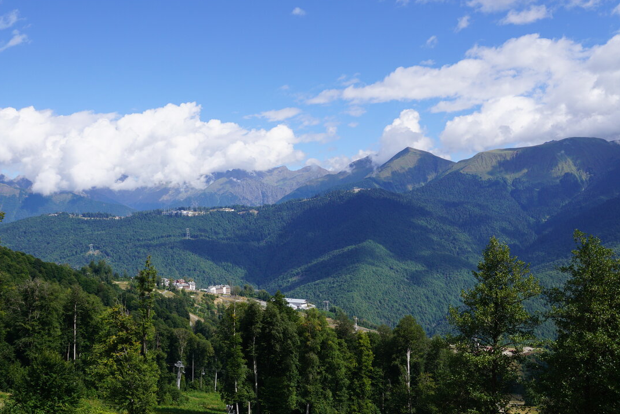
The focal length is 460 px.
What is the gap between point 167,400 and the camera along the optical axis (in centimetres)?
6786

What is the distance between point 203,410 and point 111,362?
31.2m

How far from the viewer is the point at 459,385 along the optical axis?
22842mm

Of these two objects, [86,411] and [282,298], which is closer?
[86,411]

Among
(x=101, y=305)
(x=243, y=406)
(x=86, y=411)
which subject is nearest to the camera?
(x=86, y=411)

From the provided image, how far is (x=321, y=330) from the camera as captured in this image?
54.9 meters

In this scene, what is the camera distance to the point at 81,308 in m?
62.6

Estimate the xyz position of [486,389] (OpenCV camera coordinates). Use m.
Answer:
(8.68, 9.01, 22.77)

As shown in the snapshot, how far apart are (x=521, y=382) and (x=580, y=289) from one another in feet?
18.4

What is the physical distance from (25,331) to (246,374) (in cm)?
2762

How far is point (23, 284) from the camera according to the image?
57.2 metres

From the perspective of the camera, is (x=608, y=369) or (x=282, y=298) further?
(x=282, y=298)

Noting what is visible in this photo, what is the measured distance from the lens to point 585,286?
22823 millimetres

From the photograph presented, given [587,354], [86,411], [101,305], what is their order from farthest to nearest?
[101,305] → [86,411] → [587,354]

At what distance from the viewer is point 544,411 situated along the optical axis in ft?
73.9

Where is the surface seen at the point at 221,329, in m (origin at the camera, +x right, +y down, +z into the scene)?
(-10.11, 14.00, 52.03)

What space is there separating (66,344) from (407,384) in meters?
46.0

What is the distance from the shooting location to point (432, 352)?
210ft

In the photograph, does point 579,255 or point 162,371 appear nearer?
point 579,255

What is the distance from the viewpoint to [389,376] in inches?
2639

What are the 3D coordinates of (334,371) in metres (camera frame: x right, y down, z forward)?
(2.87, 19.63, 54.31)

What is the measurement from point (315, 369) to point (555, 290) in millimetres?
33615

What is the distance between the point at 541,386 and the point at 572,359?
238 centimetres
